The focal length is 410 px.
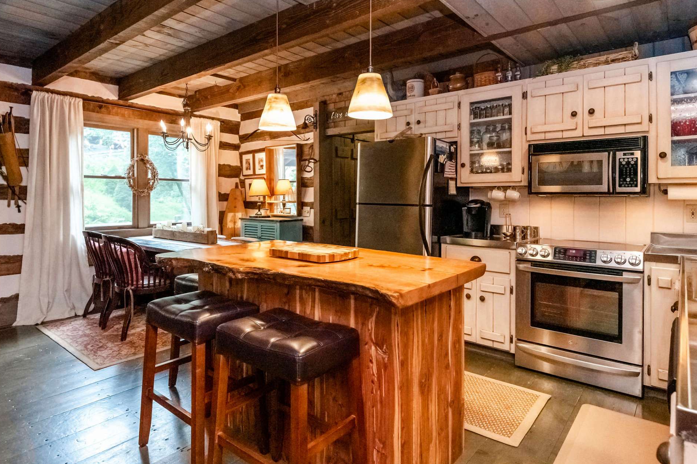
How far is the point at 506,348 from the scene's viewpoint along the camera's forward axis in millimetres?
3189

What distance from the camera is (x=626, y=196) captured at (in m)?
2.85

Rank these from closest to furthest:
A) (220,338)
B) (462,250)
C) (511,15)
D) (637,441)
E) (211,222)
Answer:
(220,338), (637,441), (511,15), (462,250), (211,222)

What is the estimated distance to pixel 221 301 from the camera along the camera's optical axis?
204 cm

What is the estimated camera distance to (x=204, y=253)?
2273 mm

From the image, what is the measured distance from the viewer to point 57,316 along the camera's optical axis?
4.23m

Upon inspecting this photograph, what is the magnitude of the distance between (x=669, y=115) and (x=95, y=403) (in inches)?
159

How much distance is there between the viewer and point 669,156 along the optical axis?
2669mm

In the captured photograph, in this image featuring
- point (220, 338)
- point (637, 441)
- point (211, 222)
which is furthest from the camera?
point (211, 222)

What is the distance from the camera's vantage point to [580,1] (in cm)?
254

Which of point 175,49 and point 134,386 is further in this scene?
point 175,49

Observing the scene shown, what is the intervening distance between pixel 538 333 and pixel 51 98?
4.99m

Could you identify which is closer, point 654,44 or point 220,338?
point 220,338

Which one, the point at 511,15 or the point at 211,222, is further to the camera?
the point at 211,222

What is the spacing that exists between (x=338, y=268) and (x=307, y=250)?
14.1 inches

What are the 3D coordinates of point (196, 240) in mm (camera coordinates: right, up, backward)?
(-1491, -83, -4031)

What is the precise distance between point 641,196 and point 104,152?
5262 millimetres

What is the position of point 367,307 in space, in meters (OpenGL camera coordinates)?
(0.08, -0.31, -1.65)

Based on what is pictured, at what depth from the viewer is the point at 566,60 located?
3108 millimetres

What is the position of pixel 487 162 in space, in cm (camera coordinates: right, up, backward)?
(117, 58, -347)

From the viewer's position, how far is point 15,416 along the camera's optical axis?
236cm

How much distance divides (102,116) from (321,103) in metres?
2.45

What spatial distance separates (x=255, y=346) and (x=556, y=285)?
7.43 feet
